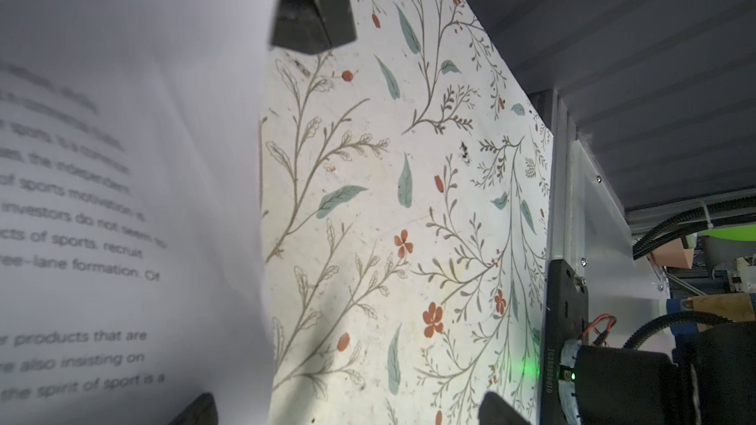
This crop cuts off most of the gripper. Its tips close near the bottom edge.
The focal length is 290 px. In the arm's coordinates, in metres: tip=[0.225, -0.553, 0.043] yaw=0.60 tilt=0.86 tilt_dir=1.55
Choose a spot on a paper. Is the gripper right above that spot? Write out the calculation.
Paper: pixel (100, 263)
Spot straight below the gripper: (303, 390)
Offset right in the image ~ -0.069 m
Offset up in the image ~ 0.044 m
Image right, in the arm's axes = (cos(yaw), sin(yaw)) = (cos(0.60), sin(0.60)) = (0.825, 0.565)
Image up, in the arm's axes = (-sin(yaw), cos(yaw)) = (-0.565, 0.825)
Move = offset right * image right + offset up * image up = -0.069 * (0.825, 0.565) + 0.044 * (-0.565, 0.825) = (-0.082, -0.003) m
Goal = tip + move = (0.225, -0.553) + (-0.082, -0.003) = (0.143, -0.556) m
Length of the move = sqrt((-0.082)**2 + (-0.003)**2) = 0.082 m
Lined up (within 0.02 m)? 0.082 >= 0.02, so no
